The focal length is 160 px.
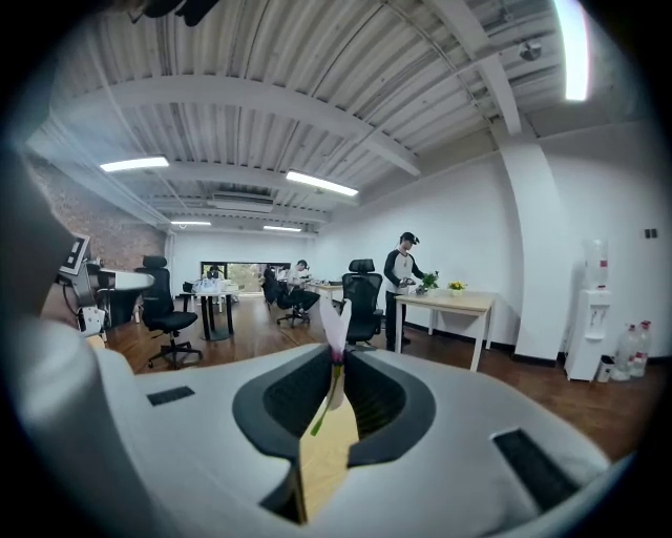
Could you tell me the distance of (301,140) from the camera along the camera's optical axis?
1.84 m

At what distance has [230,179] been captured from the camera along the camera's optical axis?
2153mm

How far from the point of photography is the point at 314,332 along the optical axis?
2.35 metres

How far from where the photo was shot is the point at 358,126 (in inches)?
58.71

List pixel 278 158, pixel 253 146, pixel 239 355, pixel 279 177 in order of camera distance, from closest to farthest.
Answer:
1. pixel 239 355
2. pixel 253 146
3. pixel 278 158
4. pixel 279 177

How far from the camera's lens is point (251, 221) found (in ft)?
13.93

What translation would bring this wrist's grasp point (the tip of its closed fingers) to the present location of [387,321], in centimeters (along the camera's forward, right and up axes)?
(172.3, 62.1, -63.0)

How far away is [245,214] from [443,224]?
4.66 m

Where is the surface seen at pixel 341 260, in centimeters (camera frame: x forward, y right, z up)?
(406.7, 10.5, 13.2)

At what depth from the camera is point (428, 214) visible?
7.038 ft

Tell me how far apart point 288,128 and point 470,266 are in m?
2.92

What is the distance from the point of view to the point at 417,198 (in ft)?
7.48

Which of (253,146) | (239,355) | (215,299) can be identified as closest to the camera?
(239,355)

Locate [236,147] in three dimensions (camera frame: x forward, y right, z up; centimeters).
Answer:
(175.8, -146.6, 170.8)

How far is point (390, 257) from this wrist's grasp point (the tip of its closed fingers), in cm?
193.3

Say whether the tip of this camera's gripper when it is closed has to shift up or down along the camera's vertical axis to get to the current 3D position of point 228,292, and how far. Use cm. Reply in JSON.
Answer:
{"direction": "down", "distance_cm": 31.6}

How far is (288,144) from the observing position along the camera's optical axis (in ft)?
6.20

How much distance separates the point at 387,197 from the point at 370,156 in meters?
0.85

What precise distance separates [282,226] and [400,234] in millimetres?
3450

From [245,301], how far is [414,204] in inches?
196.82

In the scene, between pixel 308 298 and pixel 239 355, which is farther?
pixel 308 298

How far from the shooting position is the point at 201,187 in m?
2.55

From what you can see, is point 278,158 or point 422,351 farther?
point 278,158

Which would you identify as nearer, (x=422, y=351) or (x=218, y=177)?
(x=422, y=351)

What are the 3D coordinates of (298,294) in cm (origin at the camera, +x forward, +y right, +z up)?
(266.1, -67.2, -51.0)

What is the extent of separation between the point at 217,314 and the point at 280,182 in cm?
299.3

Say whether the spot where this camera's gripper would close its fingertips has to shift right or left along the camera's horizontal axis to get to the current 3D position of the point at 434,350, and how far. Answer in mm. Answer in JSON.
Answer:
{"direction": "right", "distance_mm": 1169}
